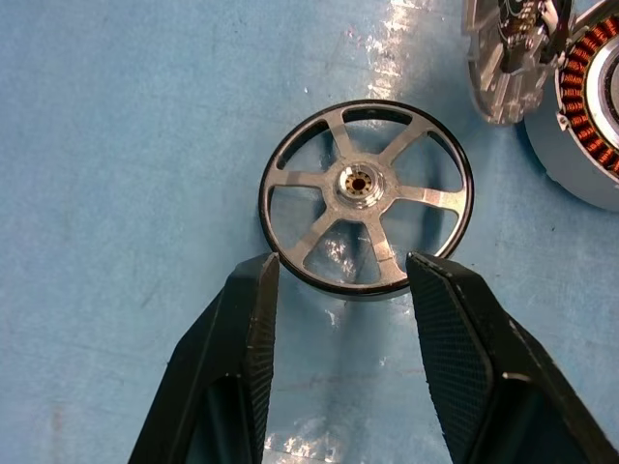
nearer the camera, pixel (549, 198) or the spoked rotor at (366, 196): the spoked rotor at (366, 196)
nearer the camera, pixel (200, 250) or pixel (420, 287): pixel (420, 287)
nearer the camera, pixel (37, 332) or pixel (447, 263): pixel (447, 263)
